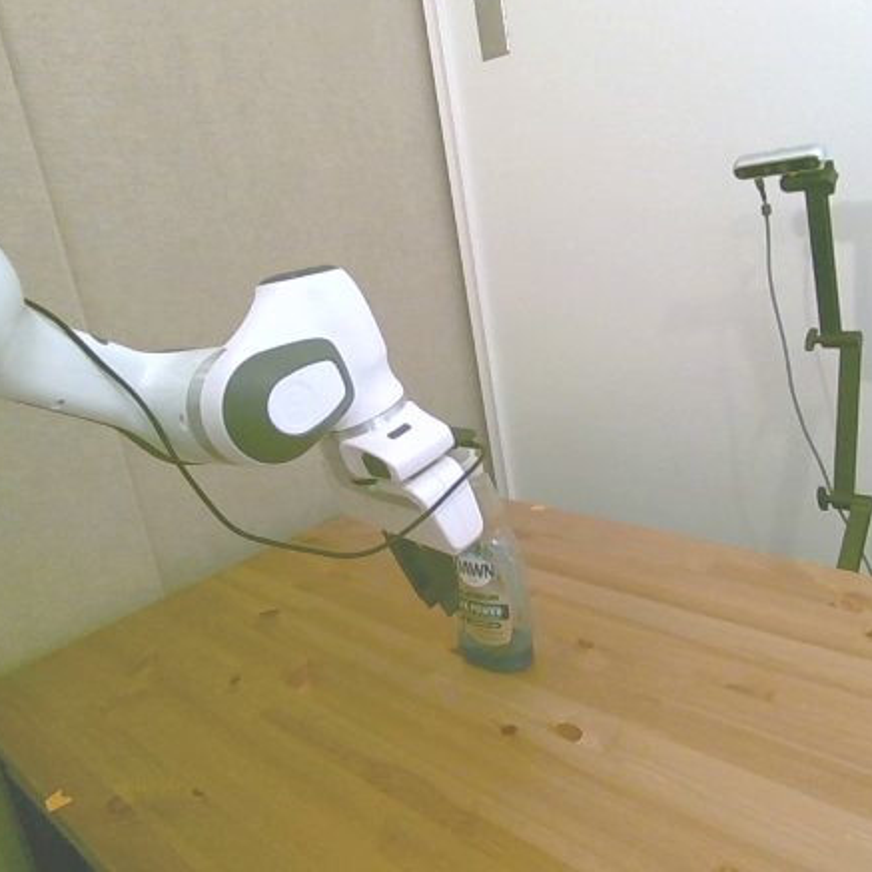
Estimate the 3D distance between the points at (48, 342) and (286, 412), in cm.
17.0
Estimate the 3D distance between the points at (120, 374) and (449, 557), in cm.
31.7
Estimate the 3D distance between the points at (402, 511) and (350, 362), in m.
0.144
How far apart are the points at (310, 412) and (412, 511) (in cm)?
13.8
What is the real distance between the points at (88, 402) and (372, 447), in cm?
21.1
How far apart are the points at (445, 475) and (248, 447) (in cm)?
15.9
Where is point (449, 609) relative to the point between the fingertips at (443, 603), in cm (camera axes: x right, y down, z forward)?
0.9, -0.2, -2.8
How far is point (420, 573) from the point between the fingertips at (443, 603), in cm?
3.8
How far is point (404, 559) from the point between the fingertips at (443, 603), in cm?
5.9
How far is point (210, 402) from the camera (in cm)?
56.7
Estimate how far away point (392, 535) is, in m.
0.755
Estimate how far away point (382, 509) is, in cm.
72.2
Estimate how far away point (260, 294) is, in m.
0.621
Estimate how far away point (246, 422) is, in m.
0.561
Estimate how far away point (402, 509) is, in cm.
69.0
